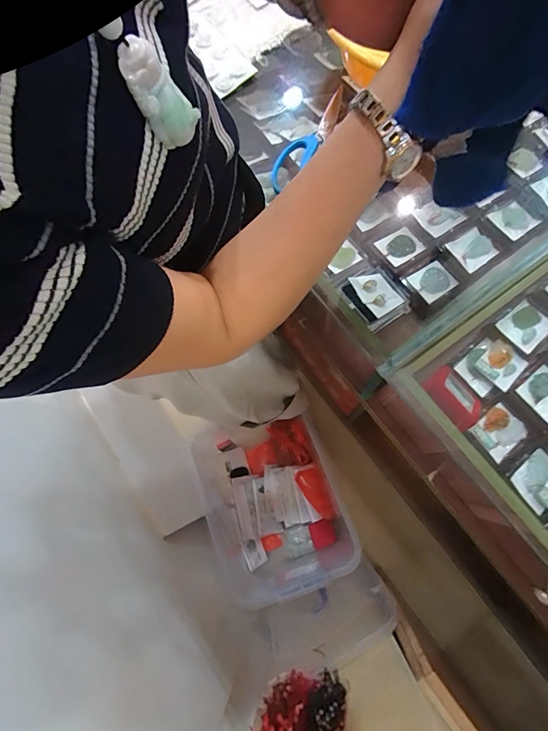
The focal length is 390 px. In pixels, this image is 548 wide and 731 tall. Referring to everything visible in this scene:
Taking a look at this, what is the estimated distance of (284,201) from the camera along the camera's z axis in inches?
10.82

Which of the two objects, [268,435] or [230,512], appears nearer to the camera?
[230,512]

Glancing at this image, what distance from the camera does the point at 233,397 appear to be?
61.7 cm

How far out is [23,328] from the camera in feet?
0.528

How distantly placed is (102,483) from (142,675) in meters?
0.348

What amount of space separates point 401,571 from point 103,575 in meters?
1.717

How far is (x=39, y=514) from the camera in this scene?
1.941 ft

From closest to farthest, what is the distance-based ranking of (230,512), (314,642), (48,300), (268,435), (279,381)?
1. (48,300)
2. (279,381)
3. (314,642)
4. (230,512)
5. (268,435)

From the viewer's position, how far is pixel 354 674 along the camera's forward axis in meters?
0.684

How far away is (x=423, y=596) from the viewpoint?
71.24 inches

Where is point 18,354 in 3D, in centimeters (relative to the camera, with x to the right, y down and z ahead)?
(-11.0, -0.5, 16.8)

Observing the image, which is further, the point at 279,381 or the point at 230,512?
the point at 230,512

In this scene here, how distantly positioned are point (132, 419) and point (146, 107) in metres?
0.964

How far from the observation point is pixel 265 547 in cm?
118.0

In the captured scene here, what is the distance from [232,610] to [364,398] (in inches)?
28.02

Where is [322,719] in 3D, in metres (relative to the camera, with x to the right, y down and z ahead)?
(0.068, 0.504, 0.554)

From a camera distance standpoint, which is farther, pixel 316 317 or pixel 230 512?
pixel 230 512

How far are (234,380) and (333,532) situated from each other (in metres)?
0.797

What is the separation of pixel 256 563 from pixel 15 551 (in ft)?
2.452

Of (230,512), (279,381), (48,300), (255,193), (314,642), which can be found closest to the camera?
(48,300)

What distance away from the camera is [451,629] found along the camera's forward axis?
1673 millimetres

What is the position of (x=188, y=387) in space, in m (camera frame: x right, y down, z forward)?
(-0.118, 0.030, 0.540)

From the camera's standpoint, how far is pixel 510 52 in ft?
0.732
